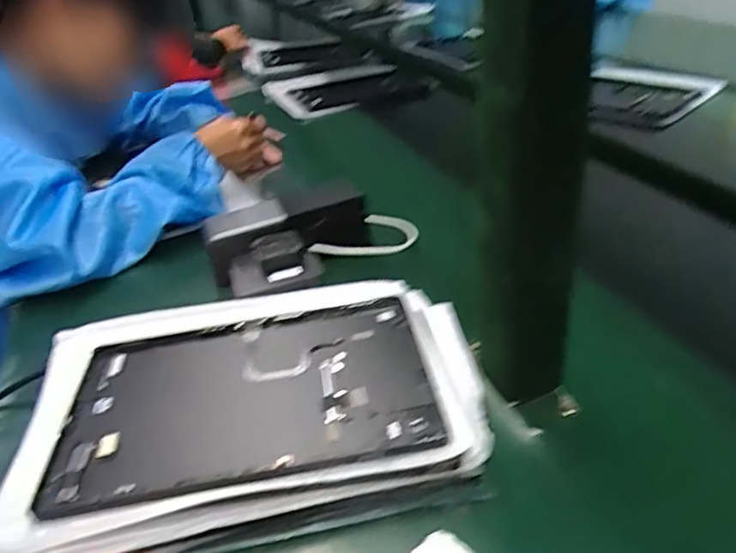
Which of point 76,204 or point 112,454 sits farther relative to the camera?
point 76,204

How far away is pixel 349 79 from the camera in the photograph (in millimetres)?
1206

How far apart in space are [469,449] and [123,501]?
0.659 feet

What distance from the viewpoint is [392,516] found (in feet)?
1.079

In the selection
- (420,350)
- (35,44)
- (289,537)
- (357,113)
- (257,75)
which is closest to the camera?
(289,537)

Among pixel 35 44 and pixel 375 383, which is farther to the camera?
pixel 35 44

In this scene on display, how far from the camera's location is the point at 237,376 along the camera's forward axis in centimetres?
41.6

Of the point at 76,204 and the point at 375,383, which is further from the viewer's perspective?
the point at 76,204

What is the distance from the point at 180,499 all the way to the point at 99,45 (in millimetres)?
595

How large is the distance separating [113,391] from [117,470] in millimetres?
78

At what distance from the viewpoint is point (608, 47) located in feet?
5.538

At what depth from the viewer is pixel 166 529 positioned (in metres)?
0.325

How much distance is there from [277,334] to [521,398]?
0.187m

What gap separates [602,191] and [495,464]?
1.333ft

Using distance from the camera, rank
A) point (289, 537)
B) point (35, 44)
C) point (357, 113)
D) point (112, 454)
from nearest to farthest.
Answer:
1. point (289, 537)
2. point (112, 454)
3. point (35, 44)
4. point (357, 113)

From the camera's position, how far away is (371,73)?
1237 mm

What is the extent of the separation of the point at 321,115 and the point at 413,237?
0.574 metres

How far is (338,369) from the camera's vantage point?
0.413 meters

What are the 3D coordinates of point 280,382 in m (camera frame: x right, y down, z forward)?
(-0.061, 0.074, 0.409)

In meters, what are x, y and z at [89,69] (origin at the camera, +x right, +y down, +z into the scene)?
(-0.359, -0.267, 0.760)

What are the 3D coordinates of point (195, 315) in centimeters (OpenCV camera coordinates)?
(-14.4, 3.2, 48.9)

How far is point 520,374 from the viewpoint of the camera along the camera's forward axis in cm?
38.4

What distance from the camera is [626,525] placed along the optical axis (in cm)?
33.2
